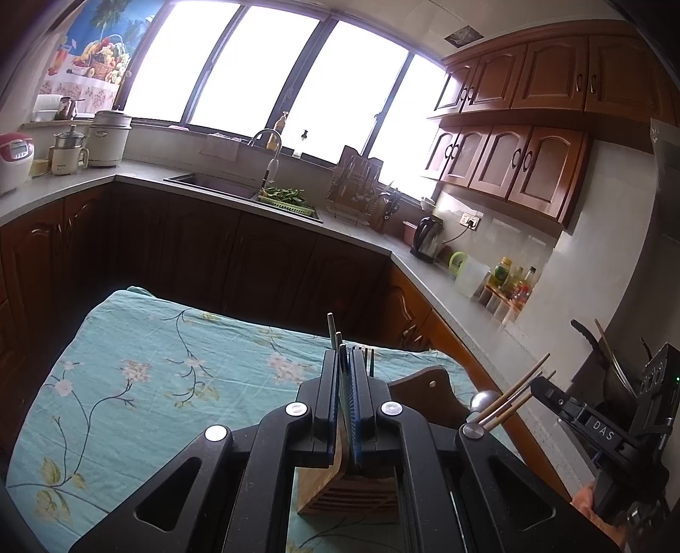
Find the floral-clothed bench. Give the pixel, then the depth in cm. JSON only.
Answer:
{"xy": [128, 382], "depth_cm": 21.4}

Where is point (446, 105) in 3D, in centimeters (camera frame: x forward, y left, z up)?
(139.1, -70.2, 127.0)

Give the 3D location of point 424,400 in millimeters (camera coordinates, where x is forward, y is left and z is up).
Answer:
(179, -60, -81)

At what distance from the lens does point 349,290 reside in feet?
4.035

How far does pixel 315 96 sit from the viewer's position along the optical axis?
1.298 m

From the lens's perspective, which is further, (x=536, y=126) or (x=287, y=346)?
(x=536, y=126)

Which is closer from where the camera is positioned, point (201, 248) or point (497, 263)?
point (201, 248)

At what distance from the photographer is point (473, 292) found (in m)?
1.100

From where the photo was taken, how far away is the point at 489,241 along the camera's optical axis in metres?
1.391

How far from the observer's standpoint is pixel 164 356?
0.276 meters

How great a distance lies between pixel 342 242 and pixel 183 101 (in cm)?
147.3

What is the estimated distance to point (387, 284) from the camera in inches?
48.26

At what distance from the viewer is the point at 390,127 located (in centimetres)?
149.2

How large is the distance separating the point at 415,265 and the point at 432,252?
14.46 inches

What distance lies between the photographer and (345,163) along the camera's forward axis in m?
1.407

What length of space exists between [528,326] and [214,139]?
1.785 m

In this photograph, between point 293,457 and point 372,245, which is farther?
point 372,245

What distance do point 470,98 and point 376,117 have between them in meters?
0.643
